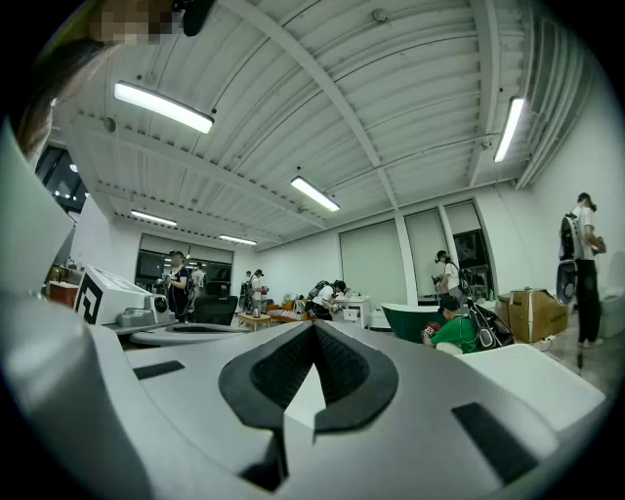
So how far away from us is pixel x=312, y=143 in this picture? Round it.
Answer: Around 168 centimetres.
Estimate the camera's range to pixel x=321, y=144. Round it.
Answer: 170 centimetres from the camera.
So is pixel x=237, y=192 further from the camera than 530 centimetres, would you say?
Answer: No.
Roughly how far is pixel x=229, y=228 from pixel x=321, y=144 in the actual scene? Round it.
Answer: They're about 320 centimetres apart.
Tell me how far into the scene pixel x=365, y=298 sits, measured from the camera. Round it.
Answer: 292 centimetres.
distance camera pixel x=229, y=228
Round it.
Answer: Close to 363 centimetres.
